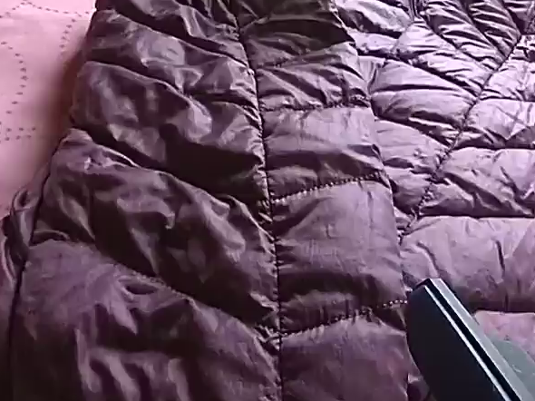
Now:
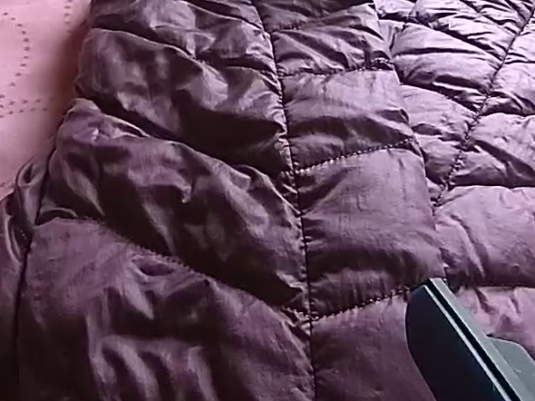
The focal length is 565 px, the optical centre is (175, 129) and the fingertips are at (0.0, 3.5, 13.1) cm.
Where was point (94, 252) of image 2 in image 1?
[84, 272]
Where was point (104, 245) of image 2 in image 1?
[94, 266]
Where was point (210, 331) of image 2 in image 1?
[189, 345]
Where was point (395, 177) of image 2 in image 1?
[364, 207]
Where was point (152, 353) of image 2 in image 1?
[136, 364]
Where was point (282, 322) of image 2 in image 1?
[254, 338]
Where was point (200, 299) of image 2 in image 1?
[180, 317]
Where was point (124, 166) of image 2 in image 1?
[114, 193]
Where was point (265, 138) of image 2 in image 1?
[244, 169]
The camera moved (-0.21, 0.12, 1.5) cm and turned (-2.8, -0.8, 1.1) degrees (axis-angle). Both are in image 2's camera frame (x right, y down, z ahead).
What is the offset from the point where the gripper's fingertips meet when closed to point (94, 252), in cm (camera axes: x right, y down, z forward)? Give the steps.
Same point in image 1: (84, 272)
Lens distortion: small
Corrected for the turn = (84, 272) rotated by (2.8, 0.8, -1.1) degrees = (96, 244)
Parallax in y = 244 - 252 = -8 px, too small to triangulate
Depth ~ 17.2 cm
Right of the camera ~ -2.5 cm
Down from the camera ~ 3.9 cm
Offset = (right, down, depth) - fingertips = (-2.5, 3.9, 17.2) - (0.0, 3.5, 13.1) = (-2.5, 0.4, 4.1) cm
Between the fingers? no
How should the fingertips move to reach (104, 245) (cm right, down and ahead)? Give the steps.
Same point in image 1: (94, 266)
Lens distortion: small
Corrected for the turn = (94, 266) rotated by (2.8, 0.8, -1.1) degrees = (105, 238)
Parallax in y = 238 - 245 = -7 px, too small to triangulate
Depth ~ 17.4 cm
Right of the camera = (x - centre x) * depth / focal length = (104 - 175) * 17.4 / 565 = -2.2 cm
Down from the camera = (y - centre y) * depth / focal length = (245 - 129) * 17.4 / 565 = 3.6 cm
Offset = (right, down, depth) - fingertips = (-2.2, 3.6, 17.4) - (0.0, 3.5, 13.1) = (-2.2, 0.1, 4.3) cm
Between the fingers? no
